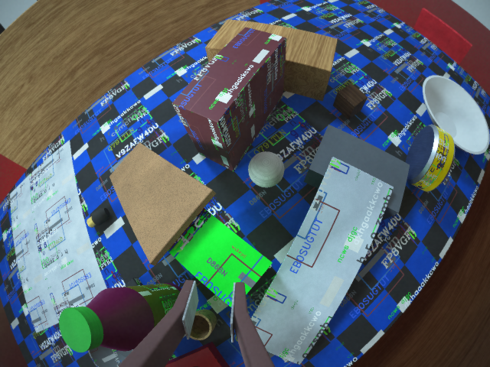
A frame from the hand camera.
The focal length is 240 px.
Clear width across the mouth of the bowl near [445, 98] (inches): 5.9 in
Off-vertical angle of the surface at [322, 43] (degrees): 90°
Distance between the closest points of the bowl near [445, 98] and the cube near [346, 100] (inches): 3.9 in
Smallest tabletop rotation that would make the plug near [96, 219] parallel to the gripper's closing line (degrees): 31°
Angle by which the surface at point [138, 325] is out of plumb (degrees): 23°
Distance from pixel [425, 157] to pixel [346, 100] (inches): 5.2 in
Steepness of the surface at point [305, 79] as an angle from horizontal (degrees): 90°
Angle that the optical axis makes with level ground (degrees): 69°
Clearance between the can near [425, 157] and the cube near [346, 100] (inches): 3.5 in
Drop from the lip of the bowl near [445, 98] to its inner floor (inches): 1.7 in
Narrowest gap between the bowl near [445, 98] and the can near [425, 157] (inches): 0.7 in
